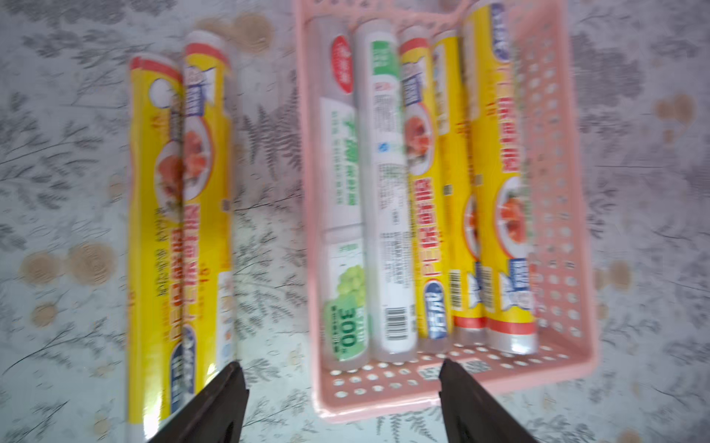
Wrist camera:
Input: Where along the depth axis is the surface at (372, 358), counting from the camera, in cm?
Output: 23.0 centimeters
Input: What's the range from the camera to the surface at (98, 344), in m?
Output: 0.226 meters
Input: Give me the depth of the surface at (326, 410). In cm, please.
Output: 17.9 centimeters
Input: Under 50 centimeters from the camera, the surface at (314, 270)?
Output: yes
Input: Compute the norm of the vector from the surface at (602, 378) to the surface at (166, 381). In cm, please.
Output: 49.8 centimeters
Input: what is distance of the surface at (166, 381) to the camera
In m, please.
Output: 0.208 meters
